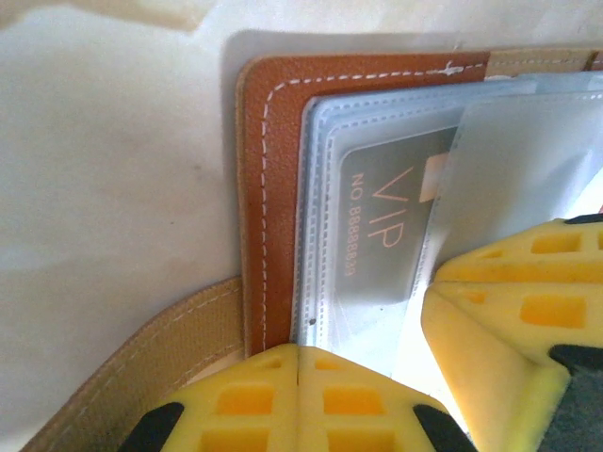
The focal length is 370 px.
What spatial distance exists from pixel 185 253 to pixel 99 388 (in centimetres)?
2.7

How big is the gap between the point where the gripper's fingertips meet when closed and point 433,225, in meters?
0.05

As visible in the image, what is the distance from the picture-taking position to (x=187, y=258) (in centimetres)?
6.9

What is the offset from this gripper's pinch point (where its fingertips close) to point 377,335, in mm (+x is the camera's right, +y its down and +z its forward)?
(23, -4, 12)

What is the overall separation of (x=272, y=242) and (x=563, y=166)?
0.331ft

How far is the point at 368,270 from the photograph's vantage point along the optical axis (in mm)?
89

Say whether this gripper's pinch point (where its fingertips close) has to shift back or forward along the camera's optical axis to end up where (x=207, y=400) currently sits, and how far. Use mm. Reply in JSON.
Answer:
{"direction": "back", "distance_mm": 28}

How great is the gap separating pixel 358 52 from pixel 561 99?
0.07 metres

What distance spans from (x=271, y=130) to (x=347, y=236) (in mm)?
29

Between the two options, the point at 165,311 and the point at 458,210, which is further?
the point at 458,210

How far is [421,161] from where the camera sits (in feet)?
0.26

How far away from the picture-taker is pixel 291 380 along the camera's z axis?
7.2 centimetres

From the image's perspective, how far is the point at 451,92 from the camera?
76 millimetres

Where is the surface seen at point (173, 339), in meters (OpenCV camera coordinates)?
(-0.024, 0.022, 0.072)

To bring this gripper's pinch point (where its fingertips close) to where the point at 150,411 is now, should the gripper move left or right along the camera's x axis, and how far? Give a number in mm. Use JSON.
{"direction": "left", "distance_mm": 25}

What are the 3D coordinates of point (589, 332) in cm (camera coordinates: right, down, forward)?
(4.9, 1.7, 6.1)

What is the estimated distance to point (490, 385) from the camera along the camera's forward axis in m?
0.07

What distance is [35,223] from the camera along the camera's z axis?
52 mm

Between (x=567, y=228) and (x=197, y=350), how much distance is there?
0.308 ft

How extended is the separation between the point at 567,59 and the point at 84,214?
4.77 inches

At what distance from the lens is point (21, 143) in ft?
0.15

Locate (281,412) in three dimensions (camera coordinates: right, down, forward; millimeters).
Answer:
(-2, 31, 61)

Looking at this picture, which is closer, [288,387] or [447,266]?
[288,387]

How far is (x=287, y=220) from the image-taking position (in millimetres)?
70
